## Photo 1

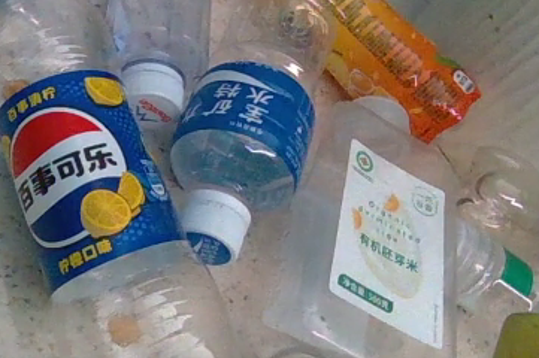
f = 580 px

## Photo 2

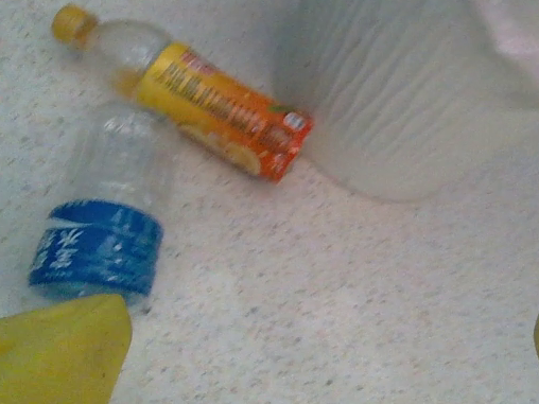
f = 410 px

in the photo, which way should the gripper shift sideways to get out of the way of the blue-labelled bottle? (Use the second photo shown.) right
